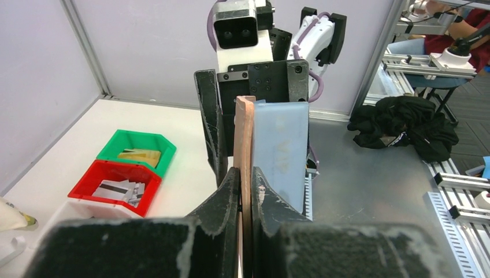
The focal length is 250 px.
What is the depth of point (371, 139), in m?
0.820
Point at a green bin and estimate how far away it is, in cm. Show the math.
Pixel: (126, 139)
Edges: (109, 141), (171, 159)
Span in the image = √((171 - 109)² + (159 - 141)²) = 65 px
Real span ≈ 18.6 cm
Distance = focal length × real span / span in the image = 250 × 18.6 / 65 = 71.5 cm
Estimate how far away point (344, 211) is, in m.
0.669
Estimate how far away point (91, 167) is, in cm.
65.1
